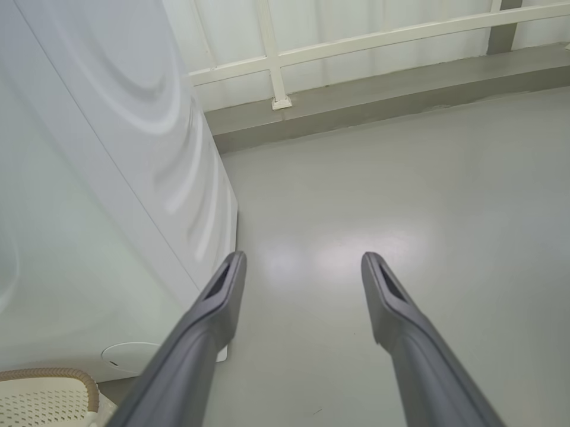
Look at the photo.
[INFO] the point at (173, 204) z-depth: 38.7 centimetres.
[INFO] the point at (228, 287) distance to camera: 8.5 centimetres.
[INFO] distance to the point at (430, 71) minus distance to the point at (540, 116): 23.8 centimetres.
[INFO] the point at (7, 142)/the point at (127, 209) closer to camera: The point at (7, 142).
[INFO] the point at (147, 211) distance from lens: 31.7 centimetres.
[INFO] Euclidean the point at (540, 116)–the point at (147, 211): 103.4 centimetres.
